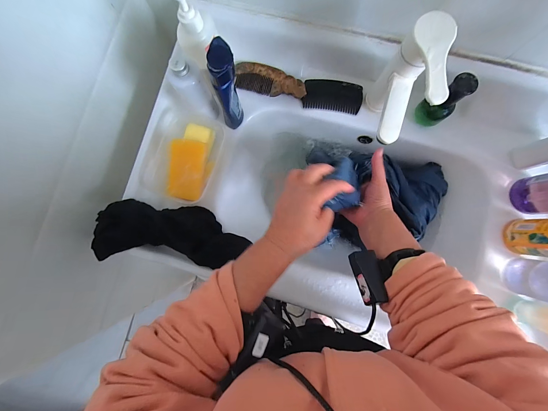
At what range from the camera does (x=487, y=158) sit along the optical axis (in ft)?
1.47

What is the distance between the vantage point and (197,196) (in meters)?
0.42

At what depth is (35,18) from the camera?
1.069 feet

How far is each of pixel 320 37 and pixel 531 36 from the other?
0.30 m

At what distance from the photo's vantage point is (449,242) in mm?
476

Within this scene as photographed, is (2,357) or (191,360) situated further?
(2,357)

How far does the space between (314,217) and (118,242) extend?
13.57 inches

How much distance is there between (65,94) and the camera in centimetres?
38.7

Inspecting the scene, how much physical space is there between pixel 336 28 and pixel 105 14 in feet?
1.28

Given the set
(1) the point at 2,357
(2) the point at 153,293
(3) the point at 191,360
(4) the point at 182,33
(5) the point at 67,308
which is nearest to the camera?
(3) the point at 191,360

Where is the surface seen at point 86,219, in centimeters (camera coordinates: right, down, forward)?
(-38.0, 2.8, 48.7)

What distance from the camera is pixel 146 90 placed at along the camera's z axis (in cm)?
53.3

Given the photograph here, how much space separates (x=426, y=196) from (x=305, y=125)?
279 mm

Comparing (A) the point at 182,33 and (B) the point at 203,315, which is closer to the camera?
(B) the point at 203,315

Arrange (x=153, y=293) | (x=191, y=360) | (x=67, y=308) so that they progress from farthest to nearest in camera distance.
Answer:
(x=153, y=293) > (x=67, y=308) > (x=191, y=360)

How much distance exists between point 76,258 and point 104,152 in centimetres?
22.3

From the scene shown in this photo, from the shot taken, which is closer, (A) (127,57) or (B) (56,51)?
(B) (56,51)

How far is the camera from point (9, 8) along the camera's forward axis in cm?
30.2

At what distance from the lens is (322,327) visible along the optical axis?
385 millimetres

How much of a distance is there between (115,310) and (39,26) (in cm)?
62.3

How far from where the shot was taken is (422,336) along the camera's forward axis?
0.857 feet

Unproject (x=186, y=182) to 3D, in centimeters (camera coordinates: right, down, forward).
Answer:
(-15.1, -4.0, 41.4)

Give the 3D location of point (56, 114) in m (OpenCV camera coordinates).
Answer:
(-0.350, -0.146, 0.387)
